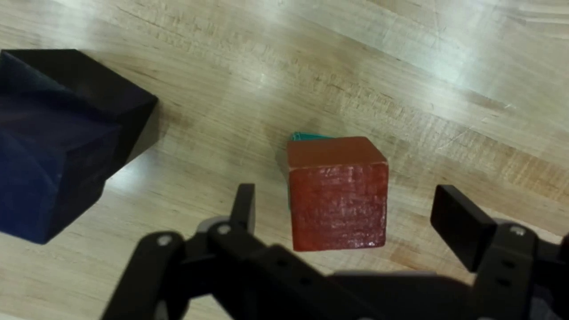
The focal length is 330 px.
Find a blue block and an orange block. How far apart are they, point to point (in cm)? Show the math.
Blue block: at (31, 186), depth ≈ 13.9 cm
Orange block: at (338, 204), depth ≈ 17.3 cm
Difference across the image ≈ 13.6 cm
Depth difference = 17.3 - 13.9 = 3.4 cm
Distance = √(difference across the image² + depth difference²) = √(13.6² + 3.4²) = 14.0 cm
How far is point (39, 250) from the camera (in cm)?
28.2
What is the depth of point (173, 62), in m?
0.235
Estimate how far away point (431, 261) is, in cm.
29.6
